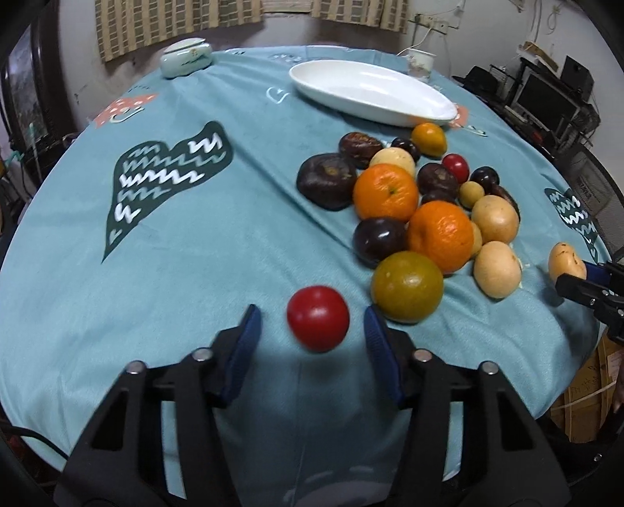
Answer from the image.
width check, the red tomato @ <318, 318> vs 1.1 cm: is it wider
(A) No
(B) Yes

B

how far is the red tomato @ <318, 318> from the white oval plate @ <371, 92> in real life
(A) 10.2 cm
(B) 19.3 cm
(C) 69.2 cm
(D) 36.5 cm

D

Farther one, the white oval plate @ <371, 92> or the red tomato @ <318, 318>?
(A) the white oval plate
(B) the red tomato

A

